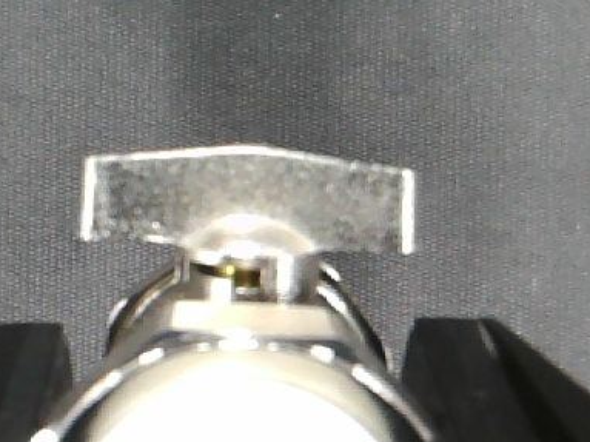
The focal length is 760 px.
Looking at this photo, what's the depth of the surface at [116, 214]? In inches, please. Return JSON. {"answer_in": 4.5}
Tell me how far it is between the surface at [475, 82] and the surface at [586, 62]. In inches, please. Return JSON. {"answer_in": 1.4}
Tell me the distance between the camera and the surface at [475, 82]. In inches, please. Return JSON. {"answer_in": 9.6}
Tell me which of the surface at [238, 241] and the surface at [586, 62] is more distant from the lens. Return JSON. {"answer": "surface at [586, 62]"}
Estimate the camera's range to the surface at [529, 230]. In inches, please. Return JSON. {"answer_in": 9.7}
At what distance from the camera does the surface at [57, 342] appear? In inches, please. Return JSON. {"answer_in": 4.1}
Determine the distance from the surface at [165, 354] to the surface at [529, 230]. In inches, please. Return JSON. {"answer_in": 7.0}
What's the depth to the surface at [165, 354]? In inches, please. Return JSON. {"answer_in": 3.6}
